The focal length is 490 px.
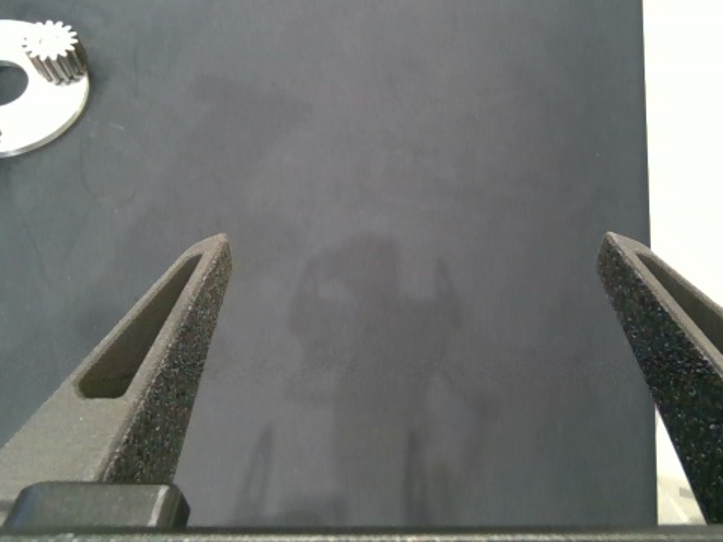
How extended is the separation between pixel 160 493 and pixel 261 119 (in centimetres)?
40.6

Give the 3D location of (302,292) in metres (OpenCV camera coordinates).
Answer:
(-0.045, 0.017, 0.374)

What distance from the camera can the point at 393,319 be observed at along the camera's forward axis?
37.5cm

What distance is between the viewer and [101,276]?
361 mm

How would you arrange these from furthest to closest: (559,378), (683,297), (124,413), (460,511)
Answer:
(559,378) → (460,511) → (683,297) → (124,413)

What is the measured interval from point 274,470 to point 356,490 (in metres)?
0.056

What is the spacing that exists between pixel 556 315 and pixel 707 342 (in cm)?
32.1

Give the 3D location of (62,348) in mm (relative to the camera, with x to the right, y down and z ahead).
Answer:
(-206, 54, 339)

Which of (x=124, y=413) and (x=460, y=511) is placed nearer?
(x=124, y=413)

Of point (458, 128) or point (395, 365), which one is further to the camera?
point (458, 128)

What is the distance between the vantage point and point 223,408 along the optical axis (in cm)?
33.6

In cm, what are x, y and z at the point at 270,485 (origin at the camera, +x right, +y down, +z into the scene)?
(-6.0, 14.1, 32.1)

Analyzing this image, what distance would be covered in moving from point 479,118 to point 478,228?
11.8cm

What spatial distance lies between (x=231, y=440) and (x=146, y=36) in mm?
370

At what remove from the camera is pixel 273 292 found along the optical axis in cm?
37.2

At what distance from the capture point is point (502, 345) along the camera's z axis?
14.83 inches

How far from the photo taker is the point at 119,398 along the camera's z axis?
78mm

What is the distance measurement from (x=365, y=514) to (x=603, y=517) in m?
0.168

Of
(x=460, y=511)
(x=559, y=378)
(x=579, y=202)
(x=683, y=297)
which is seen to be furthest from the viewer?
(x=579, y=202)

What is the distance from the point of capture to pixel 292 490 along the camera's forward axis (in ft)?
1.055

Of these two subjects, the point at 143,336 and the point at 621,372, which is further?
the point at 621,372

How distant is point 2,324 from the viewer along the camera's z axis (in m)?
0.341

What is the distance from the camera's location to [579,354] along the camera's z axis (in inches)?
14.99
